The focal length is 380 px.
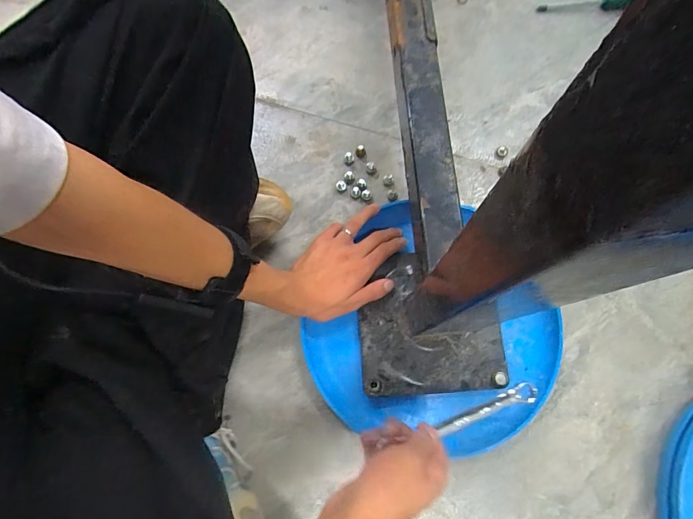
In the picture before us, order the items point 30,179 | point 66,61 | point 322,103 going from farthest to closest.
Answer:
point 322,103 > point 66,61 > point 30,179

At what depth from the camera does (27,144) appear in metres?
0.18

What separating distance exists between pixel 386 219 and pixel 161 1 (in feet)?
1.01

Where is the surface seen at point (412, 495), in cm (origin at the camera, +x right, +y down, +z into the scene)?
(4.7, 16.8, 26.8)

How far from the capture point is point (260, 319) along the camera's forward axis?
470 millimetres

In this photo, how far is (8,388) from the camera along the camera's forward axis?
0.30 metres

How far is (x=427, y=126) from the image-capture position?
1.250 ft

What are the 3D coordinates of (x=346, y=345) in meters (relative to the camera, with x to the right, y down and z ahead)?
(0.000, 0.103, 0.447)

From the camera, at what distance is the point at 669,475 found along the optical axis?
15.89 inches

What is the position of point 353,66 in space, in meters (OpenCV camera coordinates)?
(0.010, -0.292, 0.570)

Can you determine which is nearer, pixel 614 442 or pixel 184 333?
pixel 184 333

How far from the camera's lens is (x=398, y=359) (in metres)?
0.43

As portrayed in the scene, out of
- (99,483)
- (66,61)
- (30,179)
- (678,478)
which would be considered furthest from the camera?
(678,478)

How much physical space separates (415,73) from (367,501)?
1.298 ft

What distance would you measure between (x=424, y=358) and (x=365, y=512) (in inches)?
7.63

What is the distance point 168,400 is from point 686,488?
1.751ft

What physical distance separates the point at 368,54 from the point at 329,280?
0.39 metres

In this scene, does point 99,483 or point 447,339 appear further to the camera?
point 447,339

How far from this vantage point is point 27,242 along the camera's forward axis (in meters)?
0.23

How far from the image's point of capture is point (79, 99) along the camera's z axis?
13.38 inches

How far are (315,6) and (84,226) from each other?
0.56 metres

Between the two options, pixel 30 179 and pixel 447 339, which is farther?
pixel 447 339

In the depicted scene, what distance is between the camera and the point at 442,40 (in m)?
0.58
